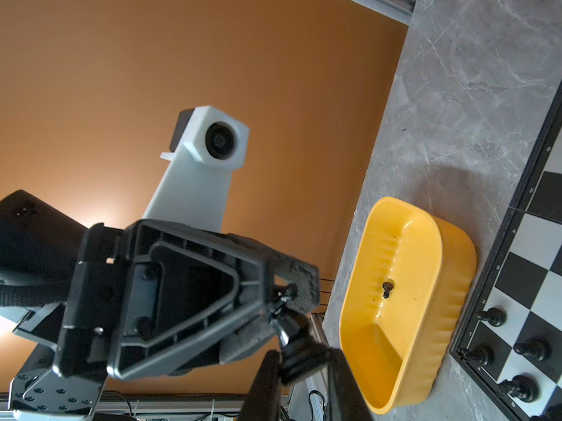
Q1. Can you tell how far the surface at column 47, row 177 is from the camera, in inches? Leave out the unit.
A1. 22.8

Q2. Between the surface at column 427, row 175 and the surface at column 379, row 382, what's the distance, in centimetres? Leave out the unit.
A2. 28.5

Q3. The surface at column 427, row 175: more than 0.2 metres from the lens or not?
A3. yes

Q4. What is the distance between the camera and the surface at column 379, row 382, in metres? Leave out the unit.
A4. 0.362

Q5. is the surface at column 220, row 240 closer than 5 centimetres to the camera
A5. no

